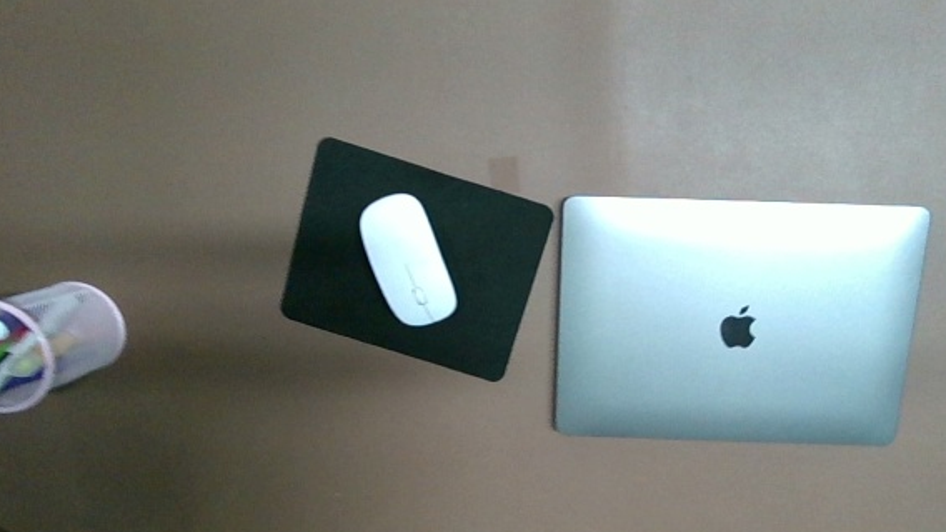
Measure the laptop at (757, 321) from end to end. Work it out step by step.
Real size ~ 30.2 cm
Endpoints: (561, 315), (914, 326)
Size in pixels = sqrt((914 - 561)**2 + (326 - 315)**2) = 353 px
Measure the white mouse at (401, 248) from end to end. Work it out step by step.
Real size ~ 11.2 cm
Endpoints: (382, 197), (430, 323)
Size in pixels = sqrt((430 - 382)**2 + (323 - 197)**2) = 135 px
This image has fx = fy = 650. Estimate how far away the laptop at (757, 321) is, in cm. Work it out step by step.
Distance from the camera = focal length * real size / size in pixels = 650 * 30.2 / 353 = 55.6 cm
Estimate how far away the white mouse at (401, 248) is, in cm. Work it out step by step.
Distance from the camera = focal length * real size / size in pixels = 650 * 11.2 / 135 = 53.9 cm
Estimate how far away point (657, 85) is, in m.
0.519
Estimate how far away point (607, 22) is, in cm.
51.0
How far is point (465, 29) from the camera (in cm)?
51.5
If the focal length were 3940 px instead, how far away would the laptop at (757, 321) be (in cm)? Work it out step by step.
Distance from the camera = focal length * real size / size in pixels = 3940 * 30.2 / 353 = 337.1 cm
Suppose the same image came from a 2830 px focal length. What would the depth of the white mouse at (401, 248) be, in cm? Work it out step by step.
Distance from the camera = focal length * real size / size in pixels = 2830 * 11.2 / 135 = 234.8 cm
